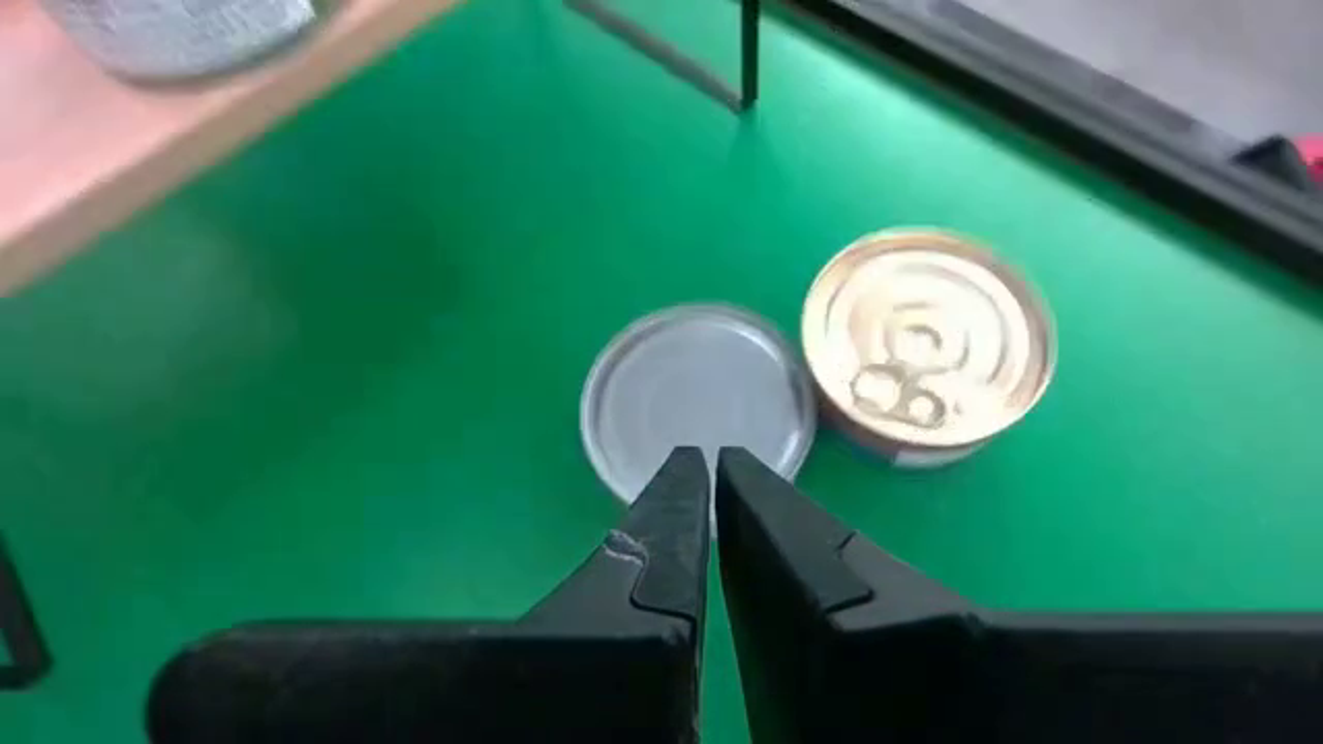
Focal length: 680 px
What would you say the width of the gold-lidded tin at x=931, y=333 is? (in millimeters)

About 85 mm.

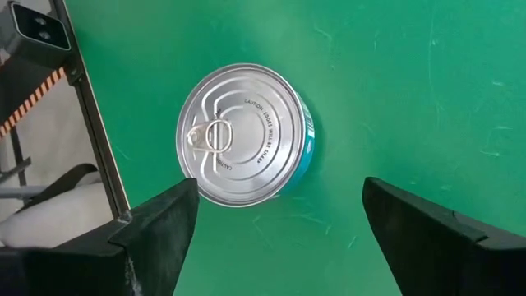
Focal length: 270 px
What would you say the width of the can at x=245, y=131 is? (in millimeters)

About 89 mm.

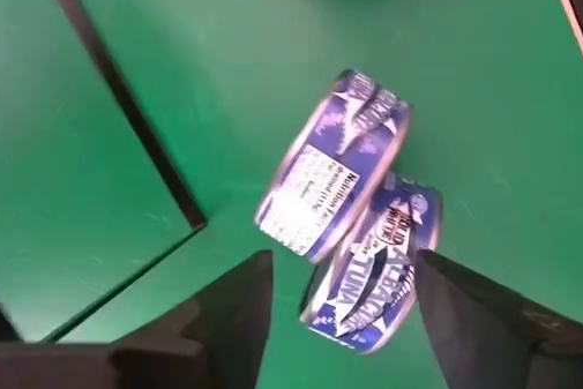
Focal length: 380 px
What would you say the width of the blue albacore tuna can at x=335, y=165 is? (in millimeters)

About 32 mm.

